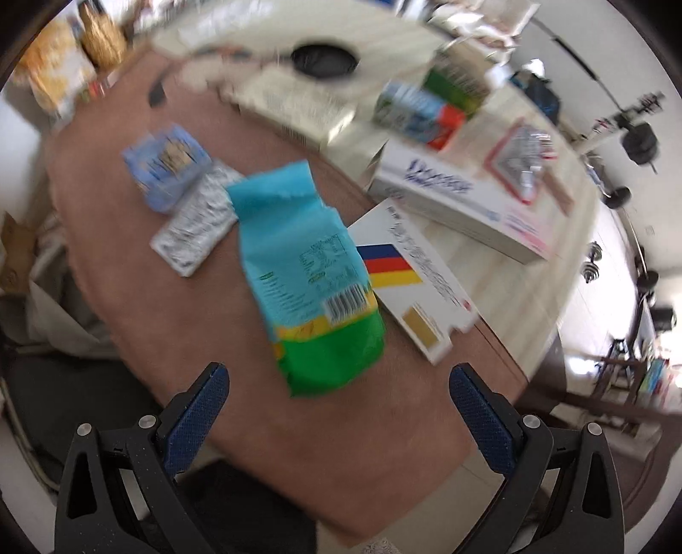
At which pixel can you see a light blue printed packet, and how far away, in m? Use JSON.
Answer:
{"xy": [166, 166], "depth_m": 0.213}

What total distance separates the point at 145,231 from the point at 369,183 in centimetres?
24.4

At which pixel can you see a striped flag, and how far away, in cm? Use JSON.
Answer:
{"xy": [413, 277], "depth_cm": 23.0}

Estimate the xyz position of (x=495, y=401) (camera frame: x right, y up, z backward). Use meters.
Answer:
(0.055, -0.040, -0.073)

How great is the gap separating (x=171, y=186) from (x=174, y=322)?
0.14m

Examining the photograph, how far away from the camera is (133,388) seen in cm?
21.2

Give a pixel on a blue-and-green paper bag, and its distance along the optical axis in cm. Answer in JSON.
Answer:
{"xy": [307, 281], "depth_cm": 19.4}

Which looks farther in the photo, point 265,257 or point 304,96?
point 304,96

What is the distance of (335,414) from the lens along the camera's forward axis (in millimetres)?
219

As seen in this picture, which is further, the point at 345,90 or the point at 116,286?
the point at 345,90

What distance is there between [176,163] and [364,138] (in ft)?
0.67

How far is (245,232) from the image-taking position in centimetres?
21.2

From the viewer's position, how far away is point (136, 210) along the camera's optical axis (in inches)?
8.94

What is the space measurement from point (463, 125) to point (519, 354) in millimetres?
286

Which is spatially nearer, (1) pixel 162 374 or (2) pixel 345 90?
(1) pixel 162 374

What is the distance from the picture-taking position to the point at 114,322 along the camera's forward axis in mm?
213

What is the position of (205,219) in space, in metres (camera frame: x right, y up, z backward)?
(-0.129, 0.067, -0.227)

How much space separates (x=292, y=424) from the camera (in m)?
0.22

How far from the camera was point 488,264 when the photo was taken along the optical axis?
241mm

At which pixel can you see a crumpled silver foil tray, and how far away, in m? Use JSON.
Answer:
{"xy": [196, 222], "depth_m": 0.226}

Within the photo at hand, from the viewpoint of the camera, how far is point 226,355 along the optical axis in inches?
8.61

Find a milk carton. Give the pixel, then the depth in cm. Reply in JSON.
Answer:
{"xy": [418, 111], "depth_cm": 20.1}
